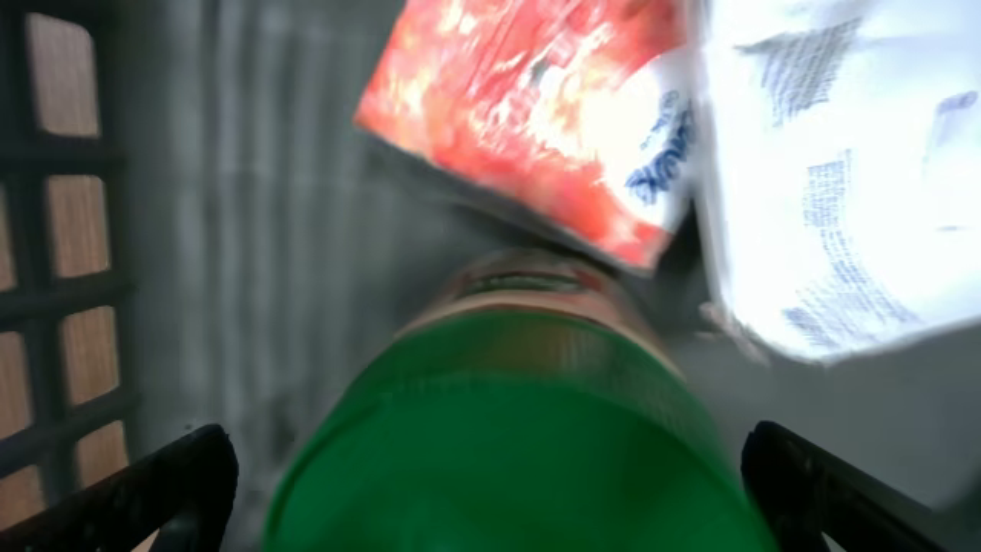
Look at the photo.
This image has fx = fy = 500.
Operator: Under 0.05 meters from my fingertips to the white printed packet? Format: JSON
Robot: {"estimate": false}
